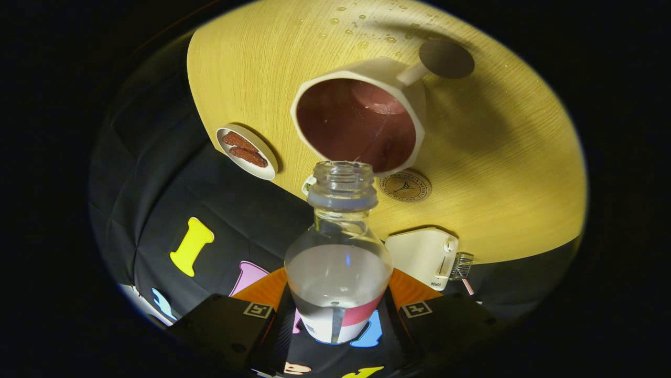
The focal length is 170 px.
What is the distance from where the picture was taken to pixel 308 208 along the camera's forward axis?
657 mm

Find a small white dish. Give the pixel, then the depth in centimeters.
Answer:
[246,151], 37.8 centimeters

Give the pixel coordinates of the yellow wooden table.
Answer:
(498,157)

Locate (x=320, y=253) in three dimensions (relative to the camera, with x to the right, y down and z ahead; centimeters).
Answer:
(-1.0, 3.4, 8.4)

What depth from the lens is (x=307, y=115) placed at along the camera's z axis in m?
0.131

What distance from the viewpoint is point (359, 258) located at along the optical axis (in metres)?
0.083

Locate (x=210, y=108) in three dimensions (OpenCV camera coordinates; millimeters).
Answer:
(-326, -252, 284)

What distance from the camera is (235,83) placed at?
193mm

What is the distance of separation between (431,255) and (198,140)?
1098 mm

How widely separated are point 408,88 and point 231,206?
72.2 cm

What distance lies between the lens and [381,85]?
0.079 metres

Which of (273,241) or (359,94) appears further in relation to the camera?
(273,241)

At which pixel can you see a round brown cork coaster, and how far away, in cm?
(405, 185), 28.1 cm

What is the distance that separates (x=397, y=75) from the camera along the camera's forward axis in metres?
0.087

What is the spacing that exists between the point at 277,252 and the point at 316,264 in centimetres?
57.7

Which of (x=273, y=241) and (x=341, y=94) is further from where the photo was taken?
(x=273, y=241)

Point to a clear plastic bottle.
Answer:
(338,262)

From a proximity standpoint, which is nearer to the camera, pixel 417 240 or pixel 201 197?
pixel 417 240

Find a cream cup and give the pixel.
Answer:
(361,123)

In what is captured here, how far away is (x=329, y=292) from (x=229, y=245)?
0.655m

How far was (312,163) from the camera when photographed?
36.6 cm

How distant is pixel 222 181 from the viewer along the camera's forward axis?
0.631 m

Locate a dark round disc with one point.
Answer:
(446, 58)
